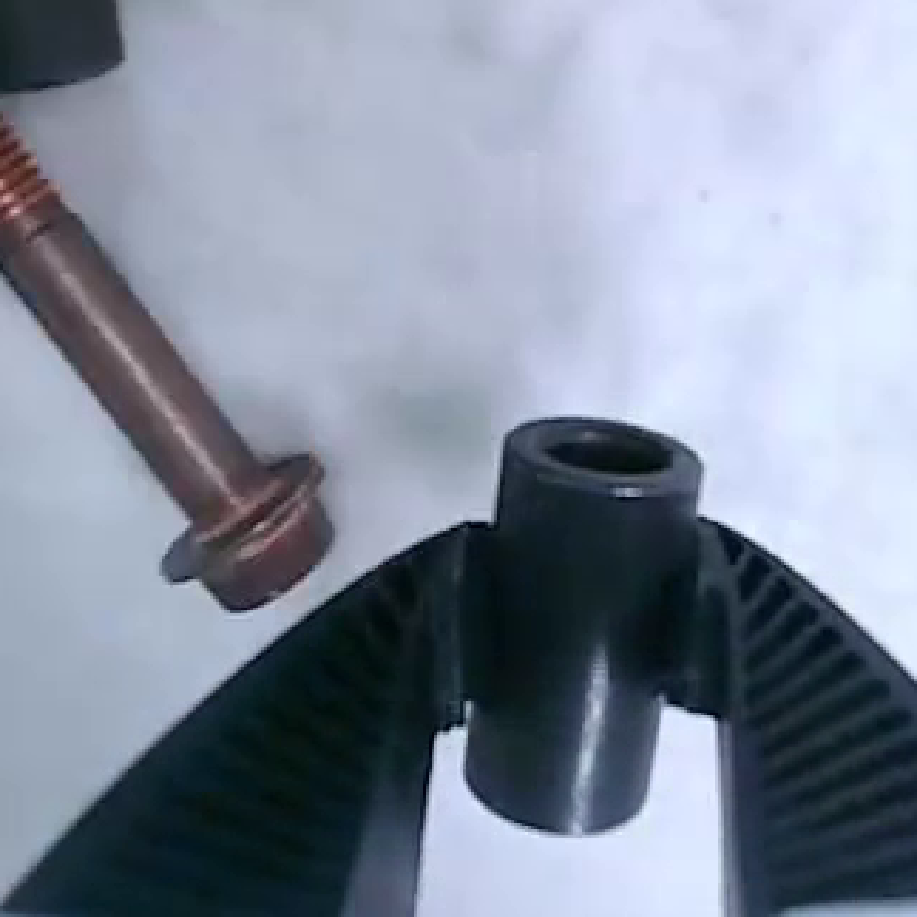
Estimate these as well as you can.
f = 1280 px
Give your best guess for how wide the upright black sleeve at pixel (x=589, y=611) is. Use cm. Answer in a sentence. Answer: The width of the upright black sleeve at pixel (x=589, y=611) is 2.2 centimeters.
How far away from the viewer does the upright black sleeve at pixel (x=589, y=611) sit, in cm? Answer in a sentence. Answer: Seen from the camera, the upright black sleeve at pixel (x=589, y=611) lies at a depth of 11.6 centimeters.
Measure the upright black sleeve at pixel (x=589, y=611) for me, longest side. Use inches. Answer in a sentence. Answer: The true length of the upright black sleeve at pixel (x=589, y=611), not its pixel size, is 1.6 inches.
